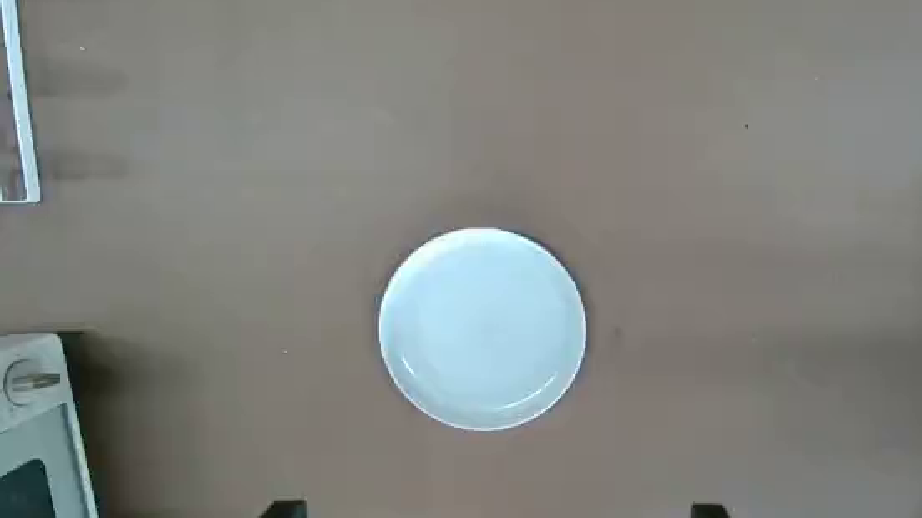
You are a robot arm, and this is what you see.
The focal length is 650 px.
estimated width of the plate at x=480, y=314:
18.4cm.
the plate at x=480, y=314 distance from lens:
58.4cm.
